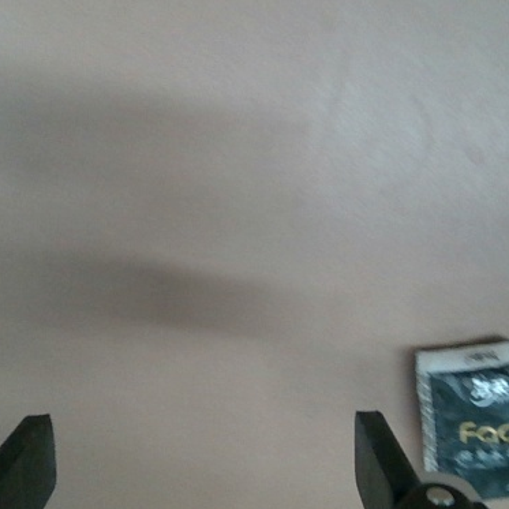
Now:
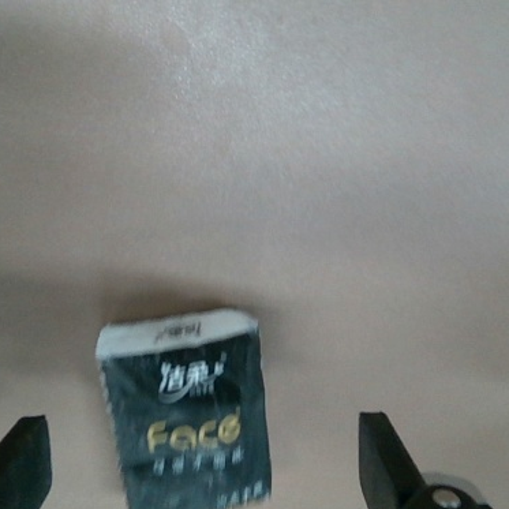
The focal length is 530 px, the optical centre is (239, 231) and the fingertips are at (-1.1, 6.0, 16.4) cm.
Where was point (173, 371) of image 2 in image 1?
[481, 385]
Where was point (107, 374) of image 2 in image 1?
[432, 384]
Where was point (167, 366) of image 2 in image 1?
[476, 380]
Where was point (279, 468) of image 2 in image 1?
out of view
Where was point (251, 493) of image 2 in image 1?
out of view
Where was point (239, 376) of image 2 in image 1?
out of view
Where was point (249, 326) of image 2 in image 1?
out of view
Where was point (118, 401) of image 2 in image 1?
[439, 405]
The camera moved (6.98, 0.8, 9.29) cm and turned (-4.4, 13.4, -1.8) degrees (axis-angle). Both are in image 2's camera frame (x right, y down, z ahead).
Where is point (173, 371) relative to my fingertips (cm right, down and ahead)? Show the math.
Same point in image 1: (481, 385)
Lens distortion: small
With the camera's turn undone = (481, 385) rotated by (4.4, -13.4, 1.8) degrees = (337, 337)
Disparity in x = 337 - 173 = 164 px
Pixels from centre = 337 - 239 = 98 px
Depth = (focal length × move right - pixels from centre × move ahead) / disparity = (530 × 6.98 - 98 × 9.29) / 164 = (3699.4 - 910.42) / 164 = 2788.98 / 164 = 17.0 cm
Right of the camera = (x - centre x) × depth / focal length = (173 - 239) × 17.0 / 530 = -2.1 cm
Down from the camera = (y - centre y) × depth / focal length = (371 - 231) × 17.0 / 530 = 4.5 cm
From the fingertips = (right, down, depth) - fingertips = (-2.1, 4.5, 17.0) - (-1.1, 6.0, 16.4) = (-1.0, -1.5, 0.6) cm
Would closing now pinch that exact spot? maybe
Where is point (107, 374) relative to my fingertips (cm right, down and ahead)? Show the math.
Same point in image 1: (432, 384)
Lens distortion: small
With the camera's turn undone = (432, 384) rotated by (4.4, -13.4, 1.8) degrees = (294, 337)
Disparity in x = 294 - 107 = 187 px
Pixels from centre = 294 - 239 = 55 px
Depth = (focal length × move right - pixels from centre × move ahead) / disparity = (530 × 6.98 - 55 × 9.29) / 187 = (3699.4 - 510.95) / 187 = 3188.45 / 187 = 17.1 cm
Right of the camera = (x - centre x) × depth / focal length = (107 - 239) × 17.1 / 530 = -4.3 cm
Down from the camera = (y - centre y) × depth / focal length = (374 - 231) × 17.1 / 530 = 4.6 cm
From the fingertips = (right, down, depth) - fingertips = (-4.3, 4.6, 17.1) - (-1.1, 6.0, 16.4) = (-3.2, -1.4, 0.7) cm
Would closing now pinch that exact spot? maybe
